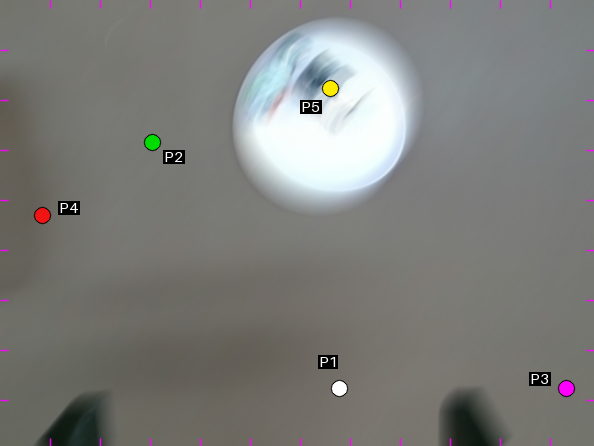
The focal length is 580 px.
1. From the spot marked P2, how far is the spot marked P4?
152 mm
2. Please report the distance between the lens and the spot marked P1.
657 mm
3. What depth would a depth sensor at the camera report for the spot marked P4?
657 mm
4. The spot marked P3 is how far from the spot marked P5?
424 mm
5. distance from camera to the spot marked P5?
612 mm
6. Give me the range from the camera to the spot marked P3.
642 mm
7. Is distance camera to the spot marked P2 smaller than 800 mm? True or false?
true
